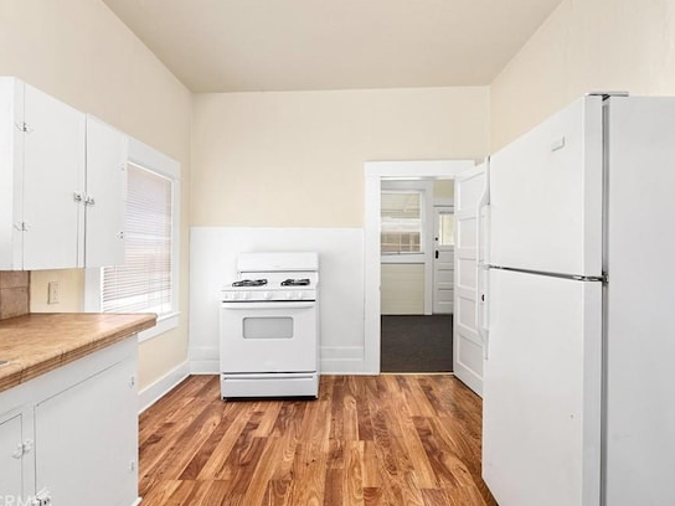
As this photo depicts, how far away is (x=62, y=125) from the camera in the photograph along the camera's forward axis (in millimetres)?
1638

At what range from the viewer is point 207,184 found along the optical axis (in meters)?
3.93

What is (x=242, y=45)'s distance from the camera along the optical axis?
302 cm

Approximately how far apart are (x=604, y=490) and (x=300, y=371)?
230 centimetres

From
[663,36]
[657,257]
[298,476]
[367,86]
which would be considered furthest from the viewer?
[367,86]

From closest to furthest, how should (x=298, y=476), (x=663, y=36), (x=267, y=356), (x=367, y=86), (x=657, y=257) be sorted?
(x=657, y=257), (x=663, y=36), (x=298, y=476), (x=267, y=356), (x=367, y=86)

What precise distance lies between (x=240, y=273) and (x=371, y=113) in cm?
195

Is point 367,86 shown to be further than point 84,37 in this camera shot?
Yes

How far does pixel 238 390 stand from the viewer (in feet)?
10.4

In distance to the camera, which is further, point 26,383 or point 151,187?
point 151,187

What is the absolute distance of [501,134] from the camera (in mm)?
3506

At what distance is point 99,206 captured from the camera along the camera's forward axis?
191cm

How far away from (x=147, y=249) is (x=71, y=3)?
1659 millimetres

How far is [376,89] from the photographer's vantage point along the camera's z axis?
3.83 m

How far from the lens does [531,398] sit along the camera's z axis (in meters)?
1.43

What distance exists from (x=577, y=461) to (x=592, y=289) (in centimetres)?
50

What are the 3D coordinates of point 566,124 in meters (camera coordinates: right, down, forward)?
(0.67, -0.38, 1.18)

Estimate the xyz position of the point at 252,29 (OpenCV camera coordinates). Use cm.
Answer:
(-58, -155, 280)

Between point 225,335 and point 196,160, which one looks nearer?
point 225,335

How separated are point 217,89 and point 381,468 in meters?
3.43

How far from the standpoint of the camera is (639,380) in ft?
3.70

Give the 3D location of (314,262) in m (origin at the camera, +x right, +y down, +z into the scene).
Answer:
(-0.21, 0.08, 3.74)

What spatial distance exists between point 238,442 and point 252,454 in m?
0.19
